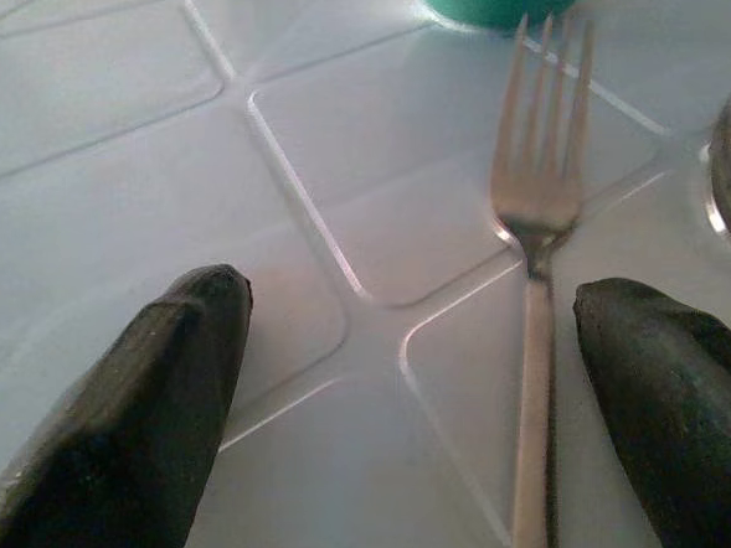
Of the fork near (536, 228) and point (148, 310), which is a longer way from the camera? Answer: fork near (536, 228)
Please determine whether point (330, 325) is closer to the camera than point (678, 502). Reply YES or NO. Answer: NO
Tell me the distance from the viewpoint to point (637, 243). Give it in cm. Number only. Answer: 11.2
Where along the depth axis is point (278, 499), counting from the camera? Give it in cm. Number only. Answer: 7.8
Can you tell how far point (417, 525) is from the camera? Give it in cm. Number only. Answer: 7.6
Tell me how far into the scene point (298, 539) sits, measured from the camera. Give it in cm. Number only. Answer: 7.4
Give the 3D distance separating point (148, 310) and point (278, 499). Give it in cm. Number only. Answer: 3.5
